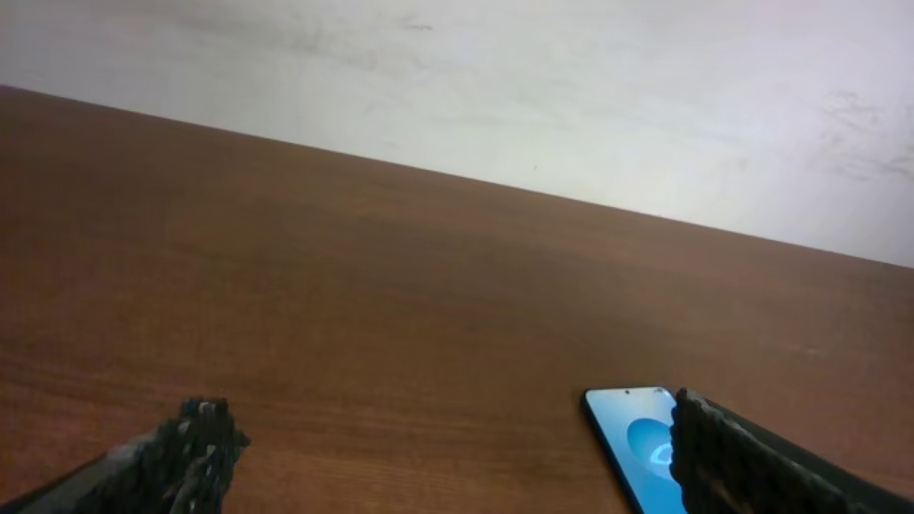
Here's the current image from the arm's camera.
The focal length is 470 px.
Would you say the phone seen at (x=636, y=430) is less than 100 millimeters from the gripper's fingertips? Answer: No
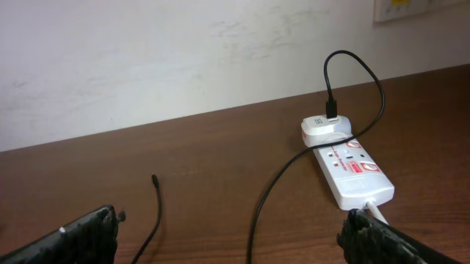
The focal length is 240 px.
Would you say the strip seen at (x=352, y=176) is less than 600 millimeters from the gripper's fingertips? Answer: Yes
